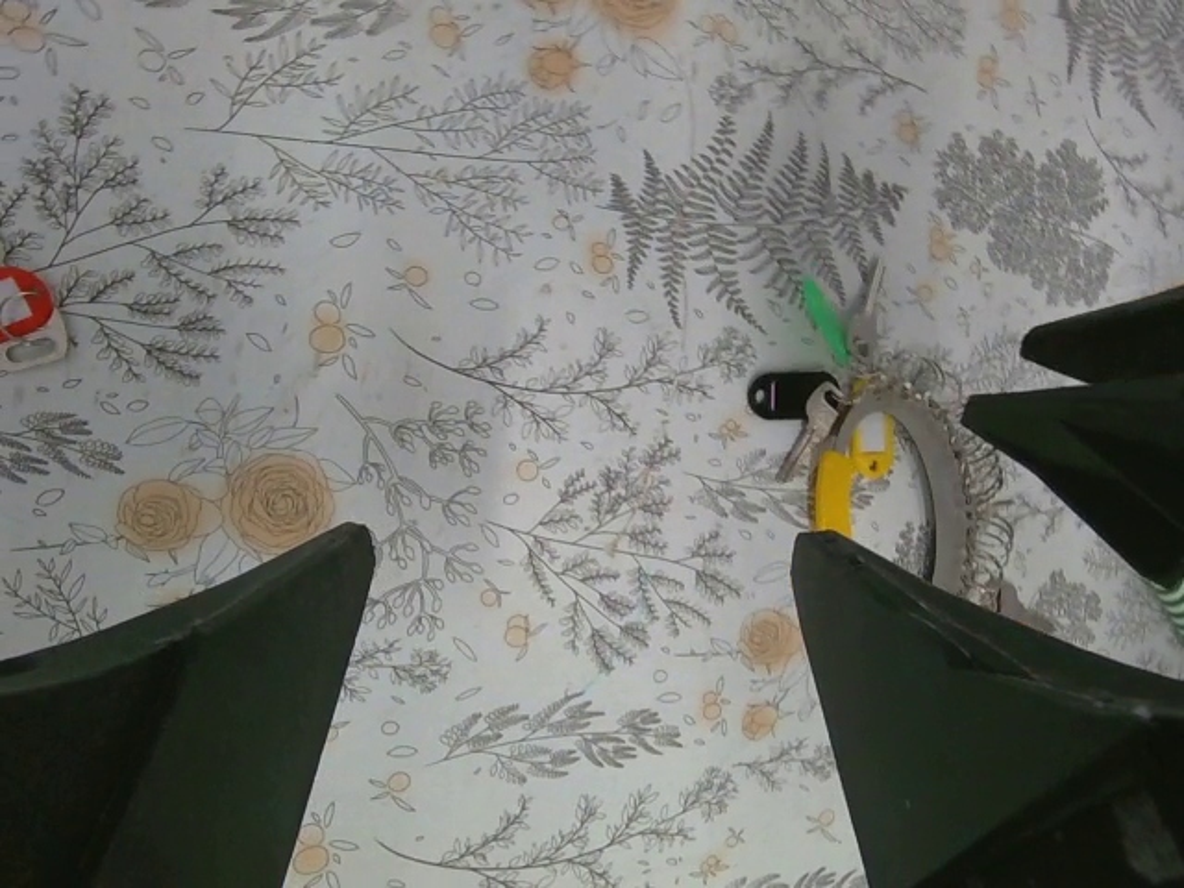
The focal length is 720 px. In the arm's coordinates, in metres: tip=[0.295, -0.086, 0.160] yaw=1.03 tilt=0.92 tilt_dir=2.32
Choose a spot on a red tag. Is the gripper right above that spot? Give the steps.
Red tag: at (39, 300)
Going straight down, the gripper lands at: (457, 499)
Offset right in the picture ≈ -0.142 m
Offset up in the picture ≈ 0.071 m
Picture right, in the arm's axes = (cos(yaw), sin(yaw)) = (cos(1.03), sin(1.03)) = (0.515, 0.857)
Picture up, in the arm's axes = (-sin(yaw), cos(yaw)) = (-0.857, 0.515)
Move = offset right * picture right + offset up * picture up = -0.142 * (0.515, 0.857) + 0.071 * (-0.857, 0.515) = (-0.134, -0.085) m
Target = tip + move = (0.295, -0.086) + (-0.134, -0.085) = (0.161, -0.171) m
Length of the move = sqrt((-0.134)^2 + (-0.085)^2) = 0.159 m
Lined up (within 0.02 m)? 0.159 >= 0.02, so no
